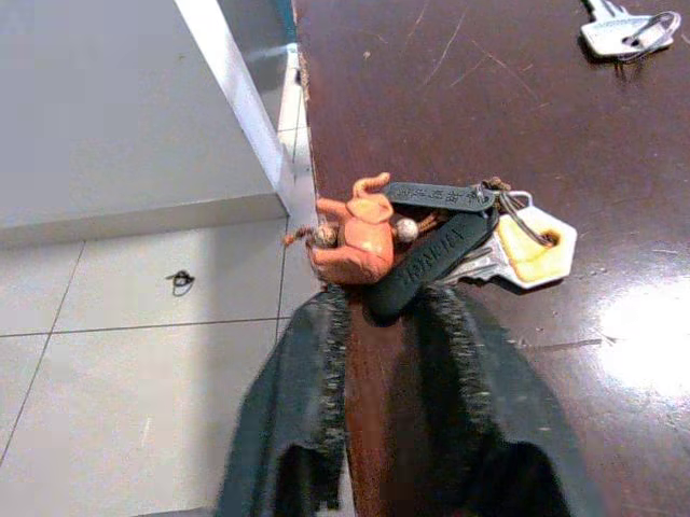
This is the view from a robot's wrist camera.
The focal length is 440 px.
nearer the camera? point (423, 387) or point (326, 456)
point (326, 456)
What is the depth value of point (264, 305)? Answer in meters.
0.873 m
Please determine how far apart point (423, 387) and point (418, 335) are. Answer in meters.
0.013 m
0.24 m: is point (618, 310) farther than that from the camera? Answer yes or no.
no
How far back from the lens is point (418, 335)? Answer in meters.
0.107 m
